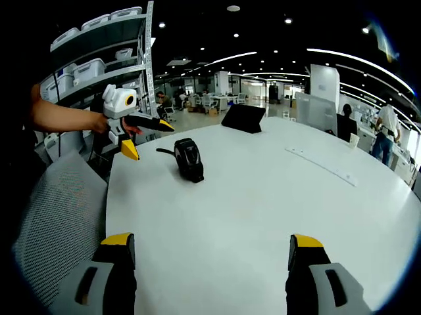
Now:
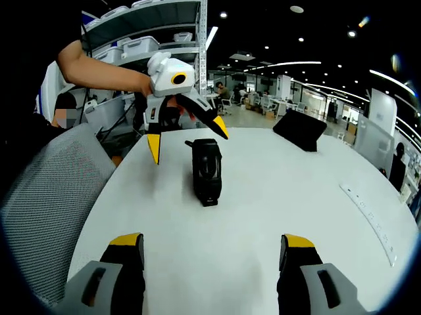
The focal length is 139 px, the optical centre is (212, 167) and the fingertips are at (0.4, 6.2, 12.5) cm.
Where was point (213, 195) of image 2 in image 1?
[199, 173]
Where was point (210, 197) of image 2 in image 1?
[198, 175]
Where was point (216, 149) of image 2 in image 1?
[193, 143]
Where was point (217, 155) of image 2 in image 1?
[195, 147]
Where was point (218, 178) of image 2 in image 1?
[199, 162]
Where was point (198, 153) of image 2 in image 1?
[183, 147]
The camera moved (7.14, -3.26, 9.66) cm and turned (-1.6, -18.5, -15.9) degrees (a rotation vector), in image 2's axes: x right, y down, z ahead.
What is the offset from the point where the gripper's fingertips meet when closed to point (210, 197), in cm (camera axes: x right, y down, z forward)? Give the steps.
In image 1: (198, 175)
Lens distortion: small
Corrected for the turn = (198, 175) rotated by (1.6, 18.5, 15.9) degrees = (242, 173)
Parallax in x = 242 - 210 = 32 px
Pixels from centre = 242 - 212 = 30 px
Depth = (focal length * move right - pixels from centre * move ahead) / parallax = (139 * 7.14 - 30 * 9.66) / 32 = (992.46 - 289.8) / 32 = 702.66 / 32 = 22.0 cm
Right of the camera = (x - centre x) * depth / focal length = (210 - 212) * 22.0 / 139 = -0.3 cm
Down from the camera = (y - centre y) * depth / focal length = (197 - 167) * 22.0 / 139 = 4.7 cm
Offset = (right, down, depth) - fingertips = (-0.3, 4.7, 22.0) - (0.4, 6.2, 12.5) = (-0.7, -1.5, 9.5) cm
If I closed now, would that point be between the fingertips? no
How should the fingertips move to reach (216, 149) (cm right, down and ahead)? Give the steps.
In image 1: (193, 143)
Lens distortion: small
Corrected for the turn = (193, 143) rotated by (1.6, 18.5, 15.9) degrees = (246, 141)
Parallax in x = 246 - 216 = 30 px
Pixels from centre = 246 - 212 = 34 px
Depth = (focal length * move right - pixels from centre * move ahead) / parallax = (139 * 7.14 - 34 * 9.66) / 30 = (992.46 - 328.44) / 30 = 664.02 / 30 = 22.1 cm
Right of the camera ~ 0.8 cm
Down from the camera ~ -2.9 cm
Offset = (right, down, depth) - fingertips = (0.8, -2.9, 22.1) - (0.4, 6.2, 12.5) = (0.4, -9.1, 9.6) cm
If I closed now, would that point be between the fingertips? no
